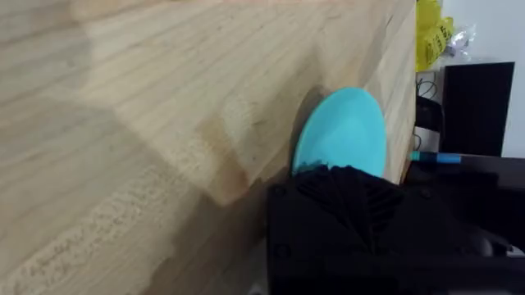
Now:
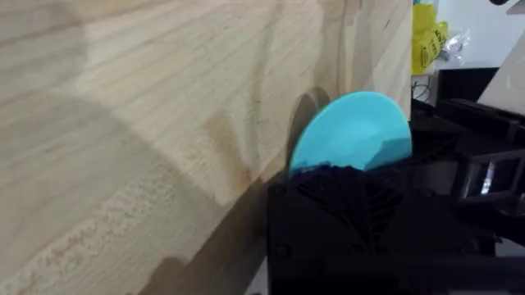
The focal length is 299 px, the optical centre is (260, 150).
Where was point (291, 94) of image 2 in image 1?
[289, 94]
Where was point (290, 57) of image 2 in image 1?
[287, 57]
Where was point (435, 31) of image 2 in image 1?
[440, 27]
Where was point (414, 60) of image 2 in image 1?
[419, 56]
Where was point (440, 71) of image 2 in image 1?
[446, 67]
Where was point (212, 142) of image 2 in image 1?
[206, 145]
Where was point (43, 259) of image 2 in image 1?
[27, 269]
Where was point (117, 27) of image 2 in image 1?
[102, 30]
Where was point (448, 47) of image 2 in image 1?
[453, 43]
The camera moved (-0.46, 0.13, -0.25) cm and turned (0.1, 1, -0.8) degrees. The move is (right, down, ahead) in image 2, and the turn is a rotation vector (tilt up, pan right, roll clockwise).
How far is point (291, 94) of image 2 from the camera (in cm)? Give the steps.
Match in image 1: (289, 94)
Lens distortion: small
Corrected for the turn = (289, 94) rotated by (-0.1, -1, 0.8) degrees = (285, 95)
Parallax in x = 285 − 291 = -6 px, too small to triangulate
Estimated depth ≈ 18.9 cm
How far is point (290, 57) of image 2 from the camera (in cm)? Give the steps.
Match in image 1: (287, 57)
Lens distortion: small
Corrected for the turn = (287, 57) rotated by (-0.1, -1, 0.8) degrees = (283, 58)
Parallax in x = 283 − 290 = -7 px, too small to triangulate
Estimated depth ≈ 18.5 cm
